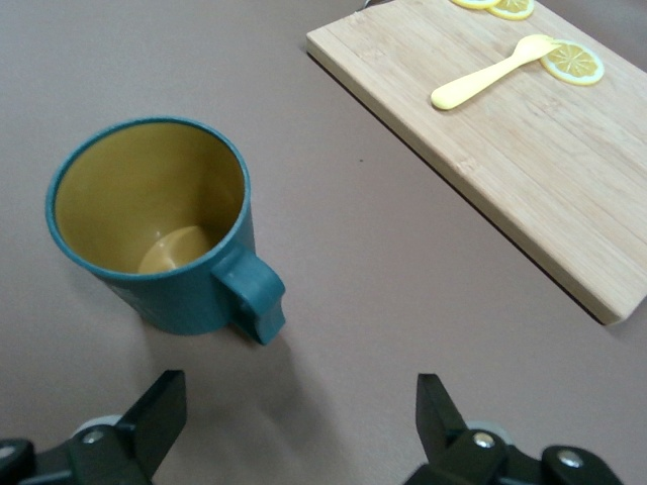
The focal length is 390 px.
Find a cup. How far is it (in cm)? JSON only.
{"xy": [149, 209], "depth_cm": 22.6}
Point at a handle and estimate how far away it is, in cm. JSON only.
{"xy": [257, 287], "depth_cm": 16.3}
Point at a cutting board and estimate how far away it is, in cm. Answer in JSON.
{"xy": [544, 152], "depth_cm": 30.5}
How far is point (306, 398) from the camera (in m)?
0.223
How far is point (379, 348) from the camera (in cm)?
24.0
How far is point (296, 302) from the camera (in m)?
0.249
